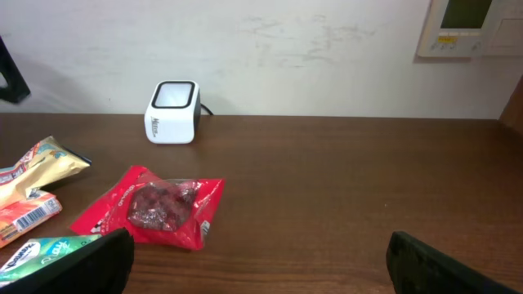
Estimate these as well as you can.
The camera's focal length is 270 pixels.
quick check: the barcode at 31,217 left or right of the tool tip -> Left.
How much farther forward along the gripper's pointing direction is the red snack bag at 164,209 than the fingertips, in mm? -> Approx. 161 millimeters.
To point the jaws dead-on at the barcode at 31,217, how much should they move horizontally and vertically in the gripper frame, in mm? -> 268 millimeters to the left and 133 millimeters down.
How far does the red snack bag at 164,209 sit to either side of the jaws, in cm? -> 10.4 centimeters to the left.
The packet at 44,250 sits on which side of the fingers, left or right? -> Left.
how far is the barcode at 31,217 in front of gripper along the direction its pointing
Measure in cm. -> Approx. 17.1 centimeters.
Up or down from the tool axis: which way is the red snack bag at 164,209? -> Down.
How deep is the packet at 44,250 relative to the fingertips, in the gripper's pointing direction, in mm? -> Approx. 118 millimeters.
